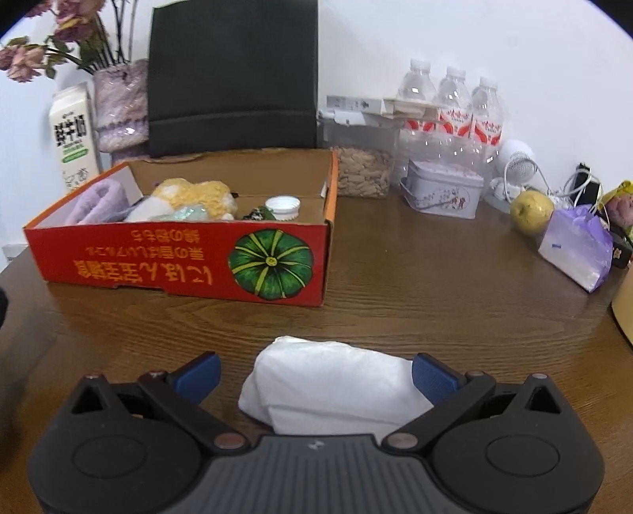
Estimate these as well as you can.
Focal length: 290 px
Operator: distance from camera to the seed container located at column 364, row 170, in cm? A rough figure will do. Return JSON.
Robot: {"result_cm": 38}
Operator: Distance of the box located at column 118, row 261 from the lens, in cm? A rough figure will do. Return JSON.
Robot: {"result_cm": 20}
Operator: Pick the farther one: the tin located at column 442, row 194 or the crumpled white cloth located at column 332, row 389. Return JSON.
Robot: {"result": "tin"}
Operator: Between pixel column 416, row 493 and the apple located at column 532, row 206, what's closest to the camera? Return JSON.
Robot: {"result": "pixel column 416, row 493"}
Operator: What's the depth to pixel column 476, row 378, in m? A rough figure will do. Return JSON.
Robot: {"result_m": 0.08}
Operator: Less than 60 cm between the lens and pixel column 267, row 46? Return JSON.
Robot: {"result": true}
